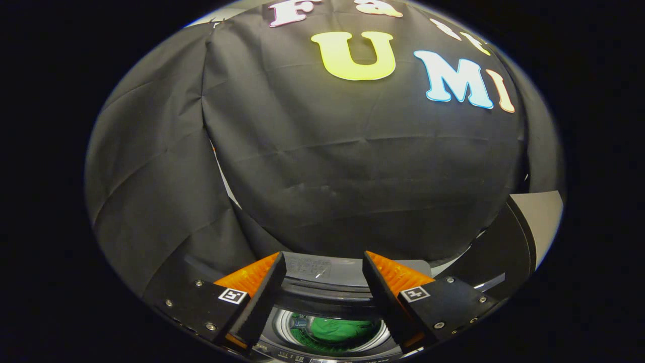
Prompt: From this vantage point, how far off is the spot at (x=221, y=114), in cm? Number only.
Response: 41.7

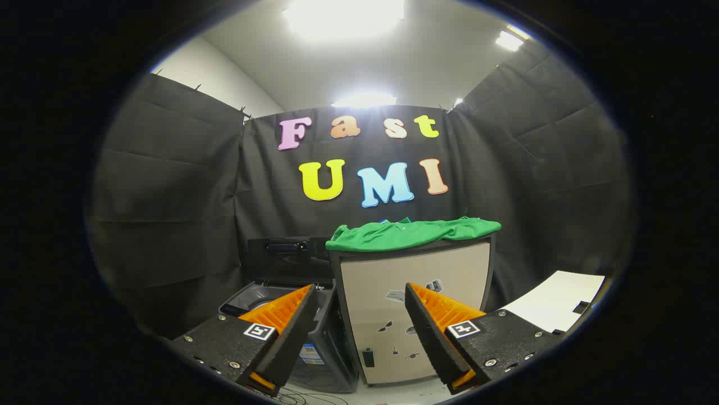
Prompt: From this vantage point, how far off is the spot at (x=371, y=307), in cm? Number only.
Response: 38.9

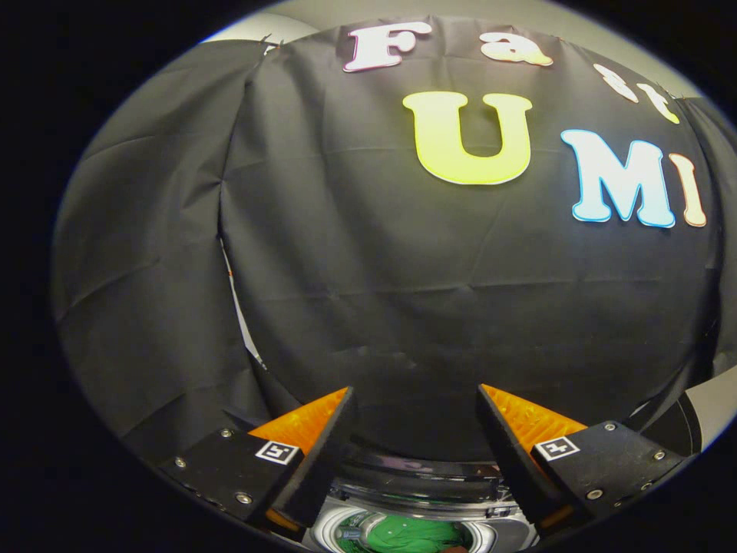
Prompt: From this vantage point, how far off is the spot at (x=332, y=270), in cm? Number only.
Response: 61.2

